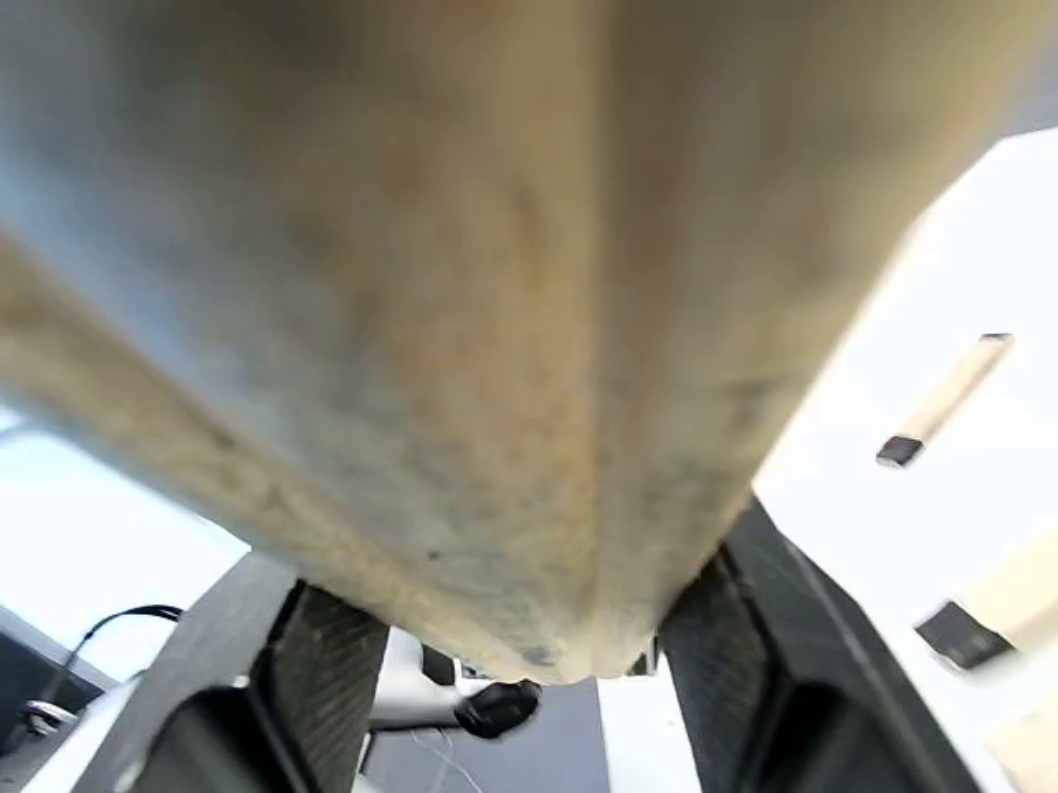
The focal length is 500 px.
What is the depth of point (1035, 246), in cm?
43.4
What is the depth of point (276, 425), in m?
0.04
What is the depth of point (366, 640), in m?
0.07
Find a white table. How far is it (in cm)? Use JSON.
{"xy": [843, 531], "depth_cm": 39.0}
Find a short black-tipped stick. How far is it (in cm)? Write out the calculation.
Position in the image: (944, 402)
Edges: (887, 466), (1000, 332)
Apparent size = √((1000 - 887)² + (466 - 332)²) = 175 px
Actual size ≈ 14.0 cm
Distance = focal length · actual size / apparent size = 500 · 14.0 / 175 = 40.0 cm
